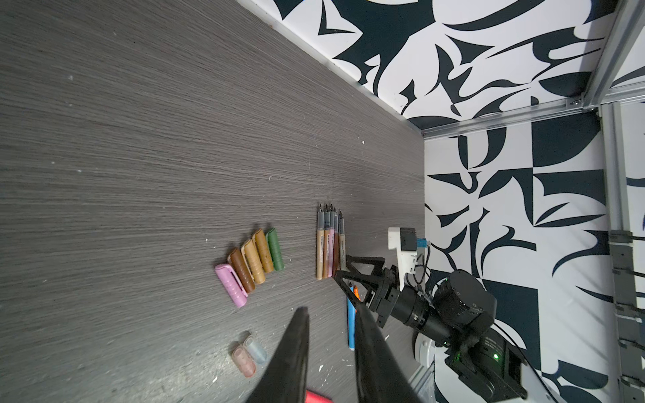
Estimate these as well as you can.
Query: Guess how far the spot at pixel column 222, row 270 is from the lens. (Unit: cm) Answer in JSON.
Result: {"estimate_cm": 26.7}
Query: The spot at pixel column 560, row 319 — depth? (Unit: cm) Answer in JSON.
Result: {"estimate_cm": 60.8}
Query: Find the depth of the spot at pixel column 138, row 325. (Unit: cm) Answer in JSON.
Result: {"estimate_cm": 21.8}
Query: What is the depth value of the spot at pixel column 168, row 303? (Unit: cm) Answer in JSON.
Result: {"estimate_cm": 23.7}
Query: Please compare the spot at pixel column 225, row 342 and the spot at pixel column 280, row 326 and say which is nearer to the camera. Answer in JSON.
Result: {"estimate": "spot at pixel column 225, row 342"}
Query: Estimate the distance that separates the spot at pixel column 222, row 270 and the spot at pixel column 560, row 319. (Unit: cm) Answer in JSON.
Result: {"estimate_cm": 85.4}
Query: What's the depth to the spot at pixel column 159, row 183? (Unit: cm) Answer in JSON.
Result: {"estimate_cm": 23.4}
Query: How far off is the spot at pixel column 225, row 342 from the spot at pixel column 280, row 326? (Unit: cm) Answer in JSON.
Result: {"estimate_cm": 8.3}
